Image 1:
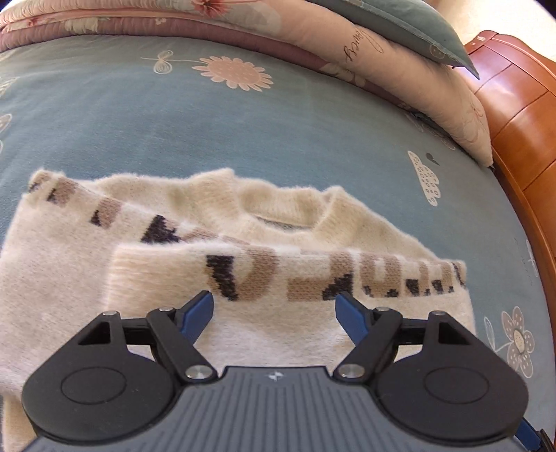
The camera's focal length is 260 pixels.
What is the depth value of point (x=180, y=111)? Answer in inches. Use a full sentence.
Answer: Along the camera's viewing axis, point (x=180, y=111) is 11.4 inches out.
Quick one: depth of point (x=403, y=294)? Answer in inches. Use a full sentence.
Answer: The distance between the lens and point (x=403, y=294) is 8.2 inches.
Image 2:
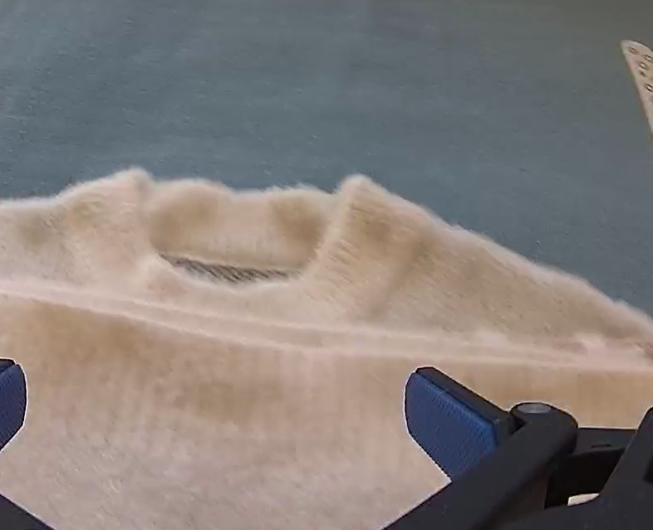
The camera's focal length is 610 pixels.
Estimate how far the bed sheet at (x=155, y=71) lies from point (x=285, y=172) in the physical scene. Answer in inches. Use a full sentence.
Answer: The real-world distance between point (x=285, y=172) and the bed sheet at (x=155, y=71) is approximately 4.5 inches.
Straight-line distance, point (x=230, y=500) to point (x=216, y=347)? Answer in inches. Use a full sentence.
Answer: The real-world distance between point (x=230, y=500) and point (x=216, y=347) is approximately 2.2 inches.
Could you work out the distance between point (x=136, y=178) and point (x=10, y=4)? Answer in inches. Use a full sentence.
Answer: Measured in 3D, the distance from point (x=136, y=178) to point (x=10, y=4) is 8.9 inches.
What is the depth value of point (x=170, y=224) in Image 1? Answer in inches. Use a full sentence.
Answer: Measured from the camera, point (x=170, y=224) in Image 1 is 7.2 inches away.
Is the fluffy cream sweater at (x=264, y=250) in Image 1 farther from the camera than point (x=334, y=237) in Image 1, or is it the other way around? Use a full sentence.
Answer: Given the fluffy cream sweater at (x=264, y=250) in Image 1 and point (x=334, y=237) in Image 1, the farther one from the lens is point (x=334, y=237) in Image 1.
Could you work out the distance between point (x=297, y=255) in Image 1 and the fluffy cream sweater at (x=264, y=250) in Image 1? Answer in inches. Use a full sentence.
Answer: Point (x=297, y=255) in Image 1 and the fluffy cream sweater at (x=264, y=250) in Image 1 are 1.0 inches apart.
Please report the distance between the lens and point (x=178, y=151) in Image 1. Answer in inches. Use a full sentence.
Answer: The scene depth at point (x=178, y=151) in Image 1 is 9.9 inches.
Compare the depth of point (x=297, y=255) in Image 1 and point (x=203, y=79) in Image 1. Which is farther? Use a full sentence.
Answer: Of the pair point (x=297, y=255) in Image 1 and point (x=203, y=79) in Image 1, the one farther out is point (x=203, y=79) in Image 1.
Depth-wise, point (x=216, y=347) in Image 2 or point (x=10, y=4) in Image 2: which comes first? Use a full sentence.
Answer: Comparing how far point (x=216, y=347) in Image 2 and point (x=10, y=4) in Image 2 are from the camera, the nearer is point (x=216, y=347) in Image 2.
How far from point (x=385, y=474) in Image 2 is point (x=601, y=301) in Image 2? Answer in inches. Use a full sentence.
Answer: Point (x=601, y=301) in Image 2 and point (x=385, y=474) in Image 2 sit about 5.0 inches from each other.
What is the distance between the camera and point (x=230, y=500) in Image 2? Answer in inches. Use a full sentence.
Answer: The camera is separated from point (x=230, y=500) in Image 2 by 7.6 inches.
